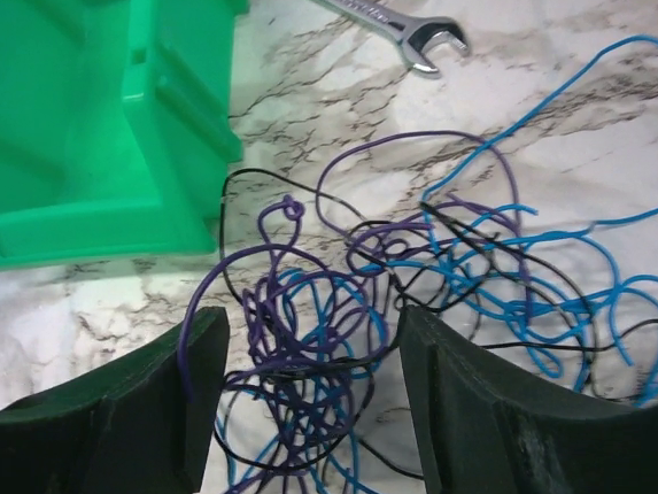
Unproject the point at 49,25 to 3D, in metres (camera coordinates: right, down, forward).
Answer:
(-0.153, -0.121, 0.249)

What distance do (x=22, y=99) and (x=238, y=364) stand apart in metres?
0.217

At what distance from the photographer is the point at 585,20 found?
20.1 cm

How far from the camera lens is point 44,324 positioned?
23.4cm

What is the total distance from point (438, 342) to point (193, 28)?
0.167m

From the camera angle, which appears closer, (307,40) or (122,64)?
(307,40)

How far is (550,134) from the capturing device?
0.192 m

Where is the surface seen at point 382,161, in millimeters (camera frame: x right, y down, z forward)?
(25, -39, 208)

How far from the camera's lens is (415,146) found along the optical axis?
0.677 ft

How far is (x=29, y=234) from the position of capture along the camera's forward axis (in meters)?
0.199

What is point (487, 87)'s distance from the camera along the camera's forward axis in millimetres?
205

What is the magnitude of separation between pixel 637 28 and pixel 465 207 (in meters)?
0.108

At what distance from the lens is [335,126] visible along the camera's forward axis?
21.9 cm

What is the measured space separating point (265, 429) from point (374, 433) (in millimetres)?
108

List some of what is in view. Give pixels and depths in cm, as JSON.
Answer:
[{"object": "silver wrench", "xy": [380, 13], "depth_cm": 22.5}, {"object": "green bin", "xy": [64, 118], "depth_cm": 25.4}]

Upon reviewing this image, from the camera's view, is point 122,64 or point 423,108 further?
point 122,64

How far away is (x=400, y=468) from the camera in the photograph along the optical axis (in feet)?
0.175

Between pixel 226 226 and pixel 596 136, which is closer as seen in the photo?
pixel 596 136
